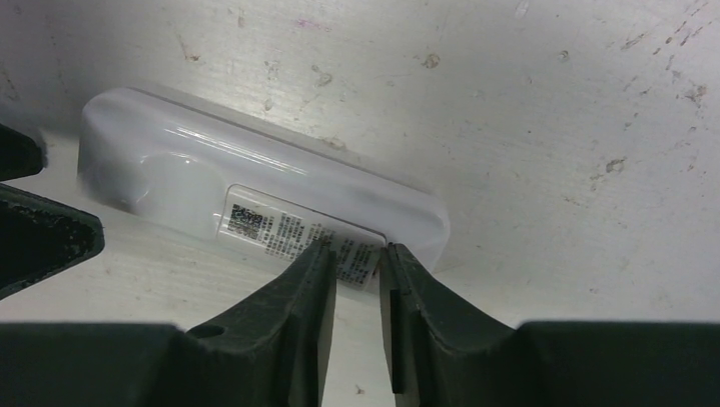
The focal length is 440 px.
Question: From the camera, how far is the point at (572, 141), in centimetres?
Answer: 15.3 centimetres

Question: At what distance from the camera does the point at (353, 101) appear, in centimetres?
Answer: 15.2 centimetres

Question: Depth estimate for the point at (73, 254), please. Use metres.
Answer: 0.128 metres

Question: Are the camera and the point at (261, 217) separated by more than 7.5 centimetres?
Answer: yes

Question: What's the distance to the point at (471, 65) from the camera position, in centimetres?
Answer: 14.4 centimetres

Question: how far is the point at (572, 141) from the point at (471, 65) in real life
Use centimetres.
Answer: 4.6 centimetres

